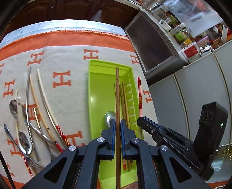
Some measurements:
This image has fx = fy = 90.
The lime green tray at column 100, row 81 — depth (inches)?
9.4 in
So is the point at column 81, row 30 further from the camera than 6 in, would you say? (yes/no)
yes
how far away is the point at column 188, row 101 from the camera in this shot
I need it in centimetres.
44.8 cm
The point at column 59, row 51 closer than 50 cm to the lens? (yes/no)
yes
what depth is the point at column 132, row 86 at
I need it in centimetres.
23.8 cm
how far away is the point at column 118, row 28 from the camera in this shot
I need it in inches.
15.2 in
